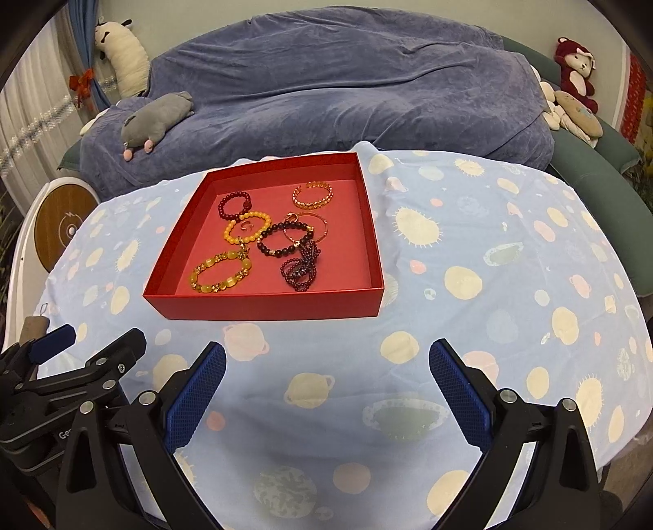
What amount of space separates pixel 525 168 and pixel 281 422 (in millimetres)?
646

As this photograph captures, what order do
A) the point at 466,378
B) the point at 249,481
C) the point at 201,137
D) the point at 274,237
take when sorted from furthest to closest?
the point at 201,137
the point at 274,237
the point at 249,481
the point at 466,378

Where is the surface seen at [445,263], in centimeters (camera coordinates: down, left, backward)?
(-1.3, -13.4, -26.9)

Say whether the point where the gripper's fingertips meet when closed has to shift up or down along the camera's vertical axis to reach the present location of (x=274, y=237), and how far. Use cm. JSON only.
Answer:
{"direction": "up", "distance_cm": 8.3}

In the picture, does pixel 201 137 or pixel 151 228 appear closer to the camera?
pixel 151 228

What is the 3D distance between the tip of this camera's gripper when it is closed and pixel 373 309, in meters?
0.104

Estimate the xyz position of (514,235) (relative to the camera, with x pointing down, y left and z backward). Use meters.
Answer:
(-0.056, -0.264, -0.285)

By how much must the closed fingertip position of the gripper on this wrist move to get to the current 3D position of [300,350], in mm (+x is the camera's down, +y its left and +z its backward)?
(33, 26, -94)

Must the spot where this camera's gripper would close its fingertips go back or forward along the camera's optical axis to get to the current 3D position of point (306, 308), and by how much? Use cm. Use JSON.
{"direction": "forward", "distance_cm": 9.2}

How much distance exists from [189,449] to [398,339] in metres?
0.225

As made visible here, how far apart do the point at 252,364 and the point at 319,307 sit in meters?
0.084

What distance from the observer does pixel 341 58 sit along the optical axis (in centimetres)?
86.1

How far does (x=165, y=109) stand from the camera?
793 mm

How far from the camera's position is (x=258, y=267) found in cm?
28.7

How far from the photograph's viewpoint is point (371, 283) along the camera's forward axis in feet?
0.853

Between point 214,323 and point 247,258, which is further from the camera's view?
point 247,258

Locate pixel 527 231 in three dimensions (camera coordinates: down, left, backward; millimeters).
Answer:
(-64, -295, -286)

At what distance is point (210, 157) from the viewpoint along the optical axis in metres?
0.811

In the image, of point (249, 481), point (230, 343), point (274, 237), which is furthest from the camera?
point (274, 237)

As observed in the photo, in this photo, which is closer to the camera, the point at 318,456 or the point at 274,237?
the point at 318,456

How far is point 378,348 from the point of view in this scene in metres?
0.219

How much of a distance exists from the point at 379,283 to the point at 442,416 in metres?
0.130

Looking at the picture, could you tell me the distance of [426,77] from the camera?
0.848 metres

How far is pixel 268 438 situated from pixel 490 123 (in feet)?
3.696

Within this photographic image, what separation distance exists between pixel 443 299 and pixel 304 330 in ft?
0.472

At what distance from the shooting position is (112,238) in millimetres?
368

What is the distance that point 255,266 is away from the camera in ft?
0.943
